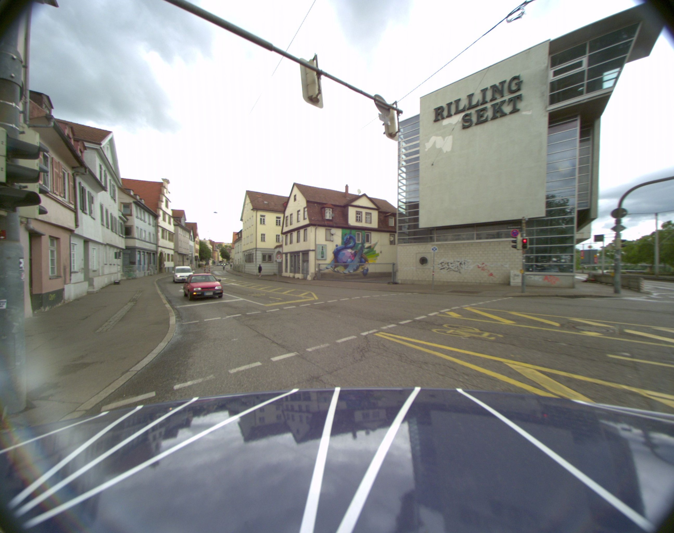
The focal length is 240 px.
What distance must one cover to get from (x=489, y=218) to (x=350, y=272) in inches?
687

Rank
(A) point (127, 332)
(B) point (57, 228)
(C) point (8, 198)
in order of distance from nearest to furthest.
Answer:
(C) point (8, 198) → (A) point (127, 332) → (B) point (57, 228)

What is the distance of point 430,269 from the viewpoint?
20405mm

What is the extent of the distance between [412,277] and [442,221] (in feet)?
18.0

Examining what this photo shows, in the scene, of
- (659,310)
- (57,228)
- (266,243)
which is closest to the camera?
(659,310)

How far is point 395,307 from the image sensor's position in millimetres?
9288

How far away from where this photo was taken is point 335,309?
9.34 meters

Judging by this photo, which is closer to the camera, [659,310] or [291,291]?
[659,310]

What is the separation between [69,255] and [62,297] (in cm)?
235

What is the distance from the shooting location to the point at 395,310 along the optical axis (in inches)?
346

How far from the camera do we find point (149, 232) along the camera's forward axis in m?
34.5

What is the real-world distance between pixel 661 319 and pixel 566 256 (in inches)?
390

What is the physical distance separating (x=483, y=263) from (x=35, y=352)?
21.8m

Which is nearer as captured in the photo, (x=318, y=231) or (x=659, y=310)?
(x=659, y=310)

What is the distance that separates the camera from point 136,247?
28.9 metres

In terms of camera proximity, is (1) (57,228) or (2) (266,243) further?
(2) (266,243)

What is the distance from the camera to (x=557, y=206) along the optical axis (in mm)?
17064

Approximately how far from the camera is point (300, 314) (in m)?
8.58

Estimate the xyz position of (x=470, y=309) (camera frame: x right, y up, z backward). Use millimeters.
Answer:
(4955, -1485, -8859)

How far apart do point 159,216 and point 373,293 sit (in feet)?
129

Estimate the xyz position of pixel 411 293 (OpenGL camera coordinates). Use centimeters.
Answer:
(481, -159, -1560)

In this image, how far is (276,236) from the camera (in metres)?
40.6

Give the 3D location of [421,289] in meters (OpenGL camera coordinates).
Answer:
(6.16, -1.49, -17.46)
